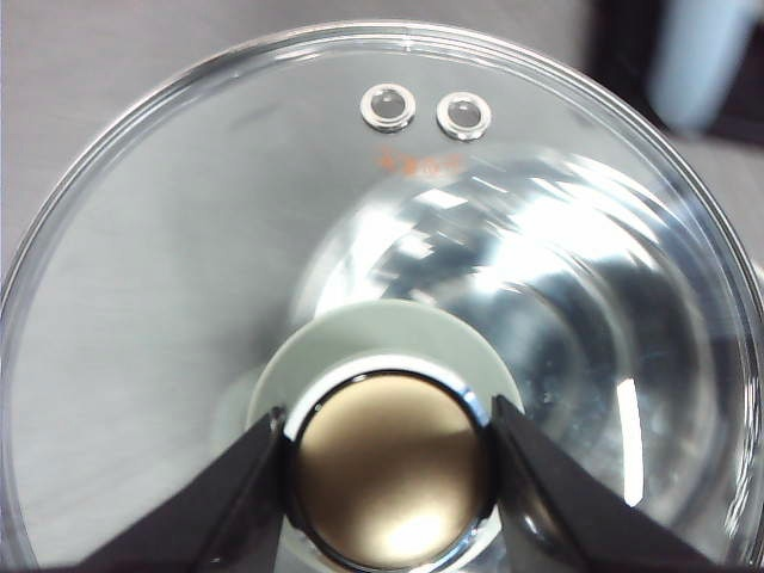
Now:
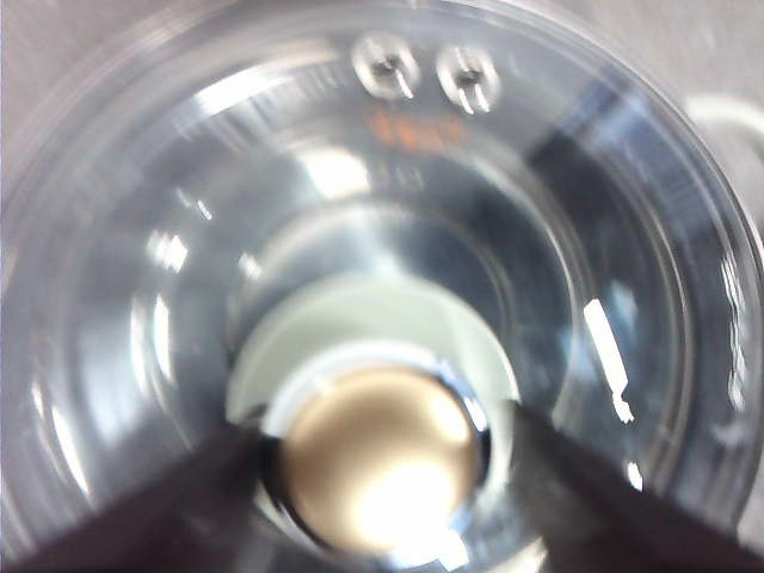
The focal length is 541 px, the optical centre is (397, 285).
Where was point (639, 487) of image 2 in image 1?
on the gripper
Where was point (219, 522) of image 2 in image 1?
on the gripper
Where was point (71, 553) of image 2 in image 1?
on the gripper
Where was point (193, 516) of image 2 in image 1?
on the gripper
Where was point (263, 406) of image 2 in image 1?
on the gripper
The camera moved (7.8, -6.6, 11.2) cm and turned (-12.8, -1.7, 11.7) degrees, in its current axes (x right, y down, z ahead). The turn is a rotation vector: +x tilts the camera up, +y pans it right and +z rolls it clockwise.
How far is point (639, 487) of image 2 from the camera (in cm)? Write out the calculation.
Match in image 1: it moves with the camera, so can't triangulate
Depth ~ 8.8 cm
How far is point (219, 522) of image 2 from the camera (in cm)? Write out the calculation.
Match in image 1: it moves with the camera, so can't triangulate
Depth ~ 9.6 cm
